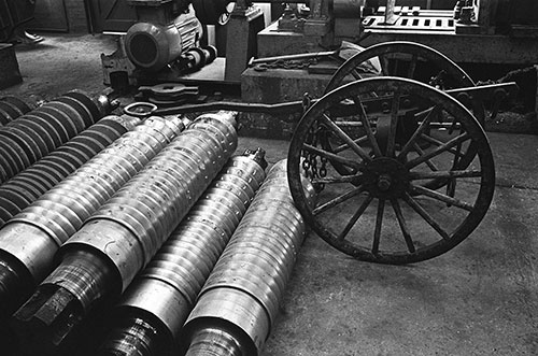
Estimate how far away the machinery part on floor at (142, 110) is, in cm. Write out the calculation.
Edges: (123, 109), (157, 109)
Actual size ~ 25.5 cm
Size in pixels = 157 - 123 = 34 px
Focal length ~ 500 px
Depth = focal length * actual size / size in pixels = 500 * 25.5 / 34 = 375.0 cm
